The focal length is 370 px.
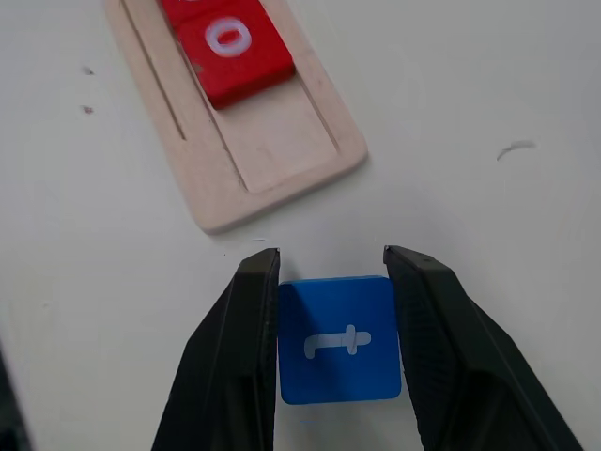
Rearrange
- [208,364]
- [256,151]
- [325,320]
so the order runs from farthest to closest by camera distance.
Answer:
[256,151]
[325,320]
[208,364]

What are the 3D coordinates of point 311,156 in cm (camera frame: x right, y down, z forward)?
(0.5, -2.4, 12.9)

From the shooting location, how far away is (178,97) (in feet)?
0.43

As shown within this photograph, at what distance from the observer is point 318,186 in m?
0.13

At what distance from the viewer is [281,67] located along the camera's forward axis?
0.13 m

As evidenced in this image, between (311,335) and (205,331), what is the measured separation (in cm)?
3.8

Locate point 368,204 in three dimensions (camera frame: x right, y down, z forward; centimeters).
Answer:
(2.5, -0.7, 12.9)

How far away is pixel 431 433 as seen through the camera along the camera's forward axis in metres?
0.07

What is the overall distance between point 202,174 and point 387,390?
8.7 centimetres

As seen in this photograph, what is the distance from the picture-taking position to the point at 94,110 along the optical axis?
13.3cm

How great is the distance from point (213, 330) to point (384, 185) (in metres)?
0.09

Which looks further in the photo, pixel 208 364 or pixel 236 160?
pixel 236 160

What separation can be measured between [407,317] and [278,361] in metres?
0.04

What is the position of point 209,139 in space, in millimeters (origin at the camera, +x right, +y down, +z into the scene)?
(-30, -30, 128)

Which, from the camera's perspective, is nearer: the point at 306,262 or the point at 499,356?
the point at 499,356

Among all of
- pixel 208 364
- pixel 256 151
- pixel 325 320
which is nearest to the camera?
pixel 208 364

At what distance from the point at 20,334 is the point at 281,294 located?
0.09 m

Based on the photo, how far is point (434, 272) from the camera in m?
0.08

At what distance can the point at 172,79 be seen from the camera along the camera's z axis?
0.431ft

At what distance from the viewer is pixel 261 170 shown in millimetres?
127

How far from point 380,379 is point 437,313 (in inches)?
1.51

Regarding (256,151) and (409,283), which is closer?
(409,283)

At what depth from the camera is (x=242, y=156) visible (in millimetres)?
127
